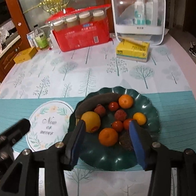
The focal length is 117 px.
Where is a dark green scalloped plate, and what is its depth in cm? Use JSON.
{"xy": [111, 159], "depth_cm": 24.1}
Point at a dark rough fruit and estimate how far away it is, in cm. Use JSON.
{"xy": [126, 141], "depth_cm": 23.6}
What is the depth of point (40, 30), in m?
0.599
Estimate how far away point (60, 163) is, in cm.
6.0
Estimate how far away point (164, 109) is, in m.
0.315
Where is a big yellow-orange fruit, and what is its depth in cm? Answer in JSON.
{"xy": [90, 121], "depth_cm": 27.3}
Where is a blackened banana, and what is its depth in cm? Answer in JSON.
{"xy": [99, 99], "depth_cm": 32.9}
